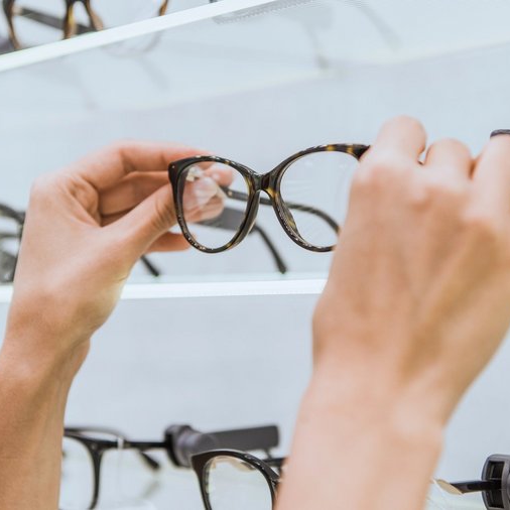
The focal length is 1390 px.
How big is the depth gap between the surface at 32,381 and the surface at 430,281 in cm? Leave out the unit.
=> 17.2
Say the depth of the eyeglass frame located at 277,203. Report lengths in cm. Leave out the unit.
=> 63.3
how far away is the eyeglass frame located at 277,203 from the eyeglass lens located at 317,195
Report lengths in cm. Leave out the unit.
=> 2.3
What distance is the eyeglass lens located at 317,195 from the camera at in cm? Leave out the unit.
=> 64.5
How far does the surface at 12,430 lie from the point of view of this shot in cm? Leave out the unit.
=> 64.8
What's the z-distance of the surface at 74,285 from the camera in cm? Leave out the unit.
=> 63.8
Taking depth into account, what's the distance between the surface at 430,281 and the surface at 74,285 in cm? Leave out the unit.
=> 21.3
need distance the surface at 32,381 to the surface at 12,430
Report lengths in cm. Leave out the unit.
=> 2.5
